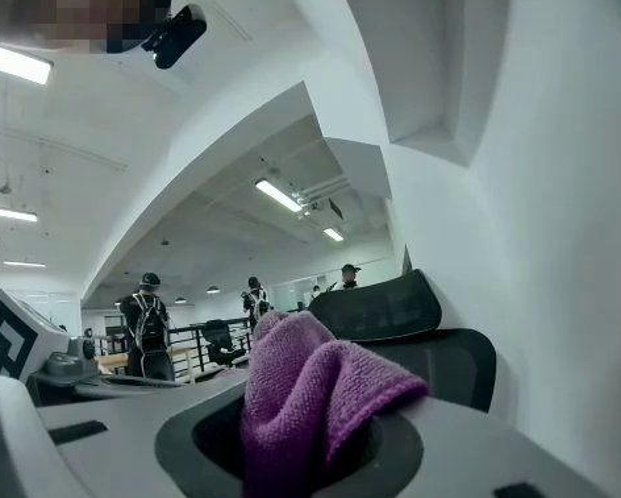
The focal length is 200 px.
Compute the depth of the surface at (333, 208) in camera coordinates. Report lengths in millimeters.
3878 millimeters
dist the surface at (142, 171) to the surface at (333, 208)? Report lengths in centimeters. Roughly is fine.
313 centimeters
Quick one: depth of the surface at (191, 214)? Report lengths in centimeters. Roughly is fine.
355 centimeters
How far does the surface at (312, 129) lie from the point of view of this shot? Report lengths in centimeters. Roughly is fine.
244 centimeters
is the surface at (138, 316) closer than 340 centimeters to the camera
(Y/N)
Y
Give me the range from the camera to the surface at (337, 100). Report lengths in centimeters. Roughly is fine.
65 centimeters
